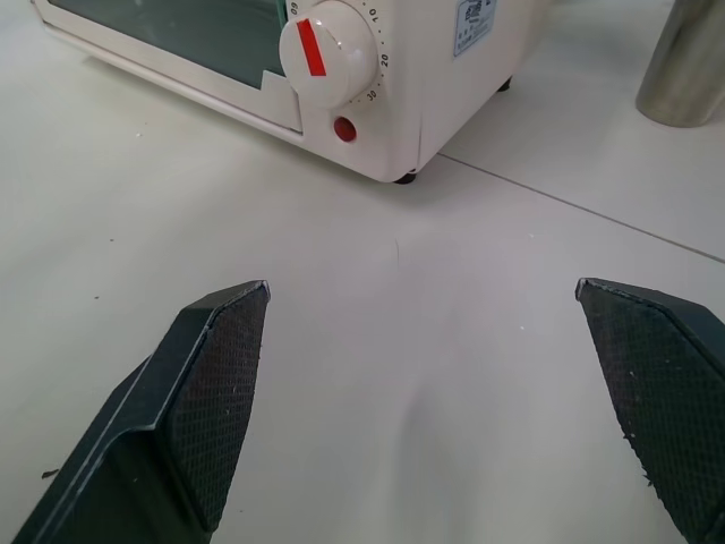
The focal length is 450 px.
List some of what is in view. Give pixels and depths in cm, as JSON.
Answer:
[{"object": "small red button", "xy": [346, 129], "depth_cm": 20.9}, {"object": "round white knob", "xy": [326, 53], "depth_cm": 17.4}]

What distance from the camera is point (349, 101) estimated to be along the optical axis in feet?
0.61

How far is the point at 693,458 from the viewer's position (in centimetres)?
6.5

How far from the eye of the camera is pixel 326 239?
0.735ft

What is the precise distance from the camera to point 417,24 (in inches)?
6.82

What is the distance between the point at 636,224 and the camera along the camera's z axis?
8.91 inches

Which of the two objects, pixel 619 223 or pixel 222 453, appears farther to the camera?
pixel 619 223

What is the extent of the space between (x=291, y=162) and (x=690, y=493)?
0.776 ft

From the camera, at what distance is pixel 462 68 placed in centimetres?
21.7

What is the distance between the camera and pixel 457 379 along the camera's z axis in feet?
0.56

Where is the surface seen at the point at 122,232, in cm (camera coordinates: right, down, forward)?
(-12.2, -2.0, 23.2)

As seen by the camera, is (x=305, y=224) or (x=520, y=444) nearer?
(x=520, y=444)

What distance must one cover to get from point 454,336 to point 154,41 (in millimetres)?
238

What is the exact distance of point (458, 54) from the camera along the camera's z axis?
0.21 meters

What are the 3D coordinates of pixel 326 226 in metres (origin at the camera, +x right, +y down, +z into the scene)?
(-0.016, -0.023, 0.231)

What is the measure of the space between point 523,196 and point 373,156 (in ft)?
0.29

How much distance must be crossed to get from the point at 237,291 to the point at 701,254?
22.8cm

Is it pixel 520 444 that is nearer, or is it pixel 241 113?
pixel 520 444
